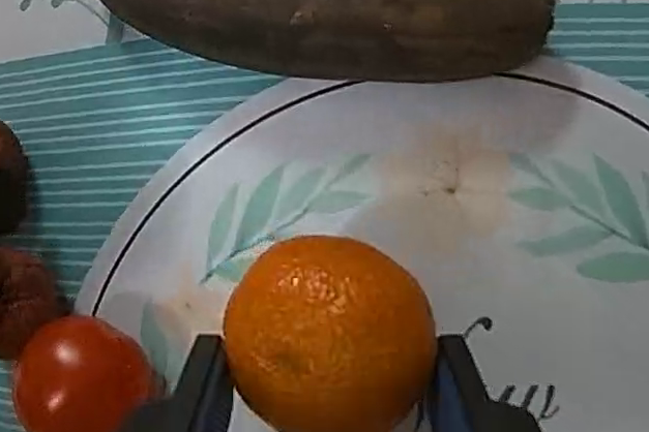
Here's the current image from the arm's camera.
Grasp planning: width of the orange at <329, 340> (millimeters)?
roughly 39 millimeters
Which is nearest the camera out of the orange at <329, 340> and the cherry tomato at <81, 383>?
The orange, it seems.
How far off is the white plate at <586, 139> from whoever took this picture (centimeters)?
About 14.2 centimeters from the camera.
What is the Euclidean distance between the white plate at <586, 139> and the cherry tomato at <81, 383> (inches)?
Approximately 5.2 inches.
